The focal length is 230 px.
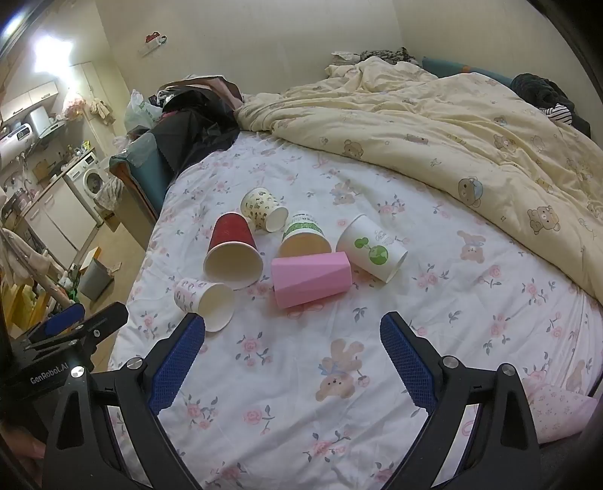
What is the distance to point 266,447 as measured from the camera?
17.8cm

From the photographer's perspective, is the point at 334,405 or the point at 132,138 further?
the point at 132,138

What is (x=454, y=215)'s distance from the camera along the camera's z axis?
0.325 meters

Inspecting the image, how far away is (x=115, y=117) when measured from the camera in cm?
210.4

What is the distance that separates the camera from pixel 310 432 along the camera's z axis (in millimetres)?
185

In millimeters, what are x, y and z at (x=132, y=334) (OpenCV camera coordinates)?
(-278, 146, 314)

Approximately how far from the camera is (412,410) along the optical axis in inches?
6.80

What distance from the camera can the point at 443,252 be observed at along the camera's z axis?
11.47 inches

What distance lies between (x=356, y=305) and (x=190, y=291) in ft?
0.726

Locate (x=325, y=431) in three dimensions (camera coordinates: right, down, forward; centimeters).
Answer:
(3.4, 18.7, 18.4)

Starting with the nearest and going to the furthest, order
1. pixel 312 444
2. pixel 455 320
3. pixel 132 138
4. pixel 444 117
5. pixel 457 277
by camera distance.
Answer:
1. pixel 312 444
2. pixel 455 320
3. pixel 457 277
4. pixel 444 117
5. pixel 132 138

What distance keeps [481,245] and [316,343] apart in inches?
11.40

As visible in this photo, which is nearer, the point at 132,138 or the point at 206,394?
the point at 206,394

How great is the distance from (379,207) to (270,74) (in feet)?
4.650

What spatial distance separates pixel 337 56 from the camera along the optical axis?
3.722 ft

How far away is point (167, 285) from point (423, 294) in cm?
42.3

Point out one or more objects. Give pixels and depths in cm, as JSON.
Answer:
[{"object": "flowery white bed sheet", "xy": [302, 377], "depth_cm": 23.9}, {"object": "faceted pink plastic cup", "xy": [311, 279], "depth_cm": 27.8}]

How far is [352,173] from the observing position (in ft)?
1.573
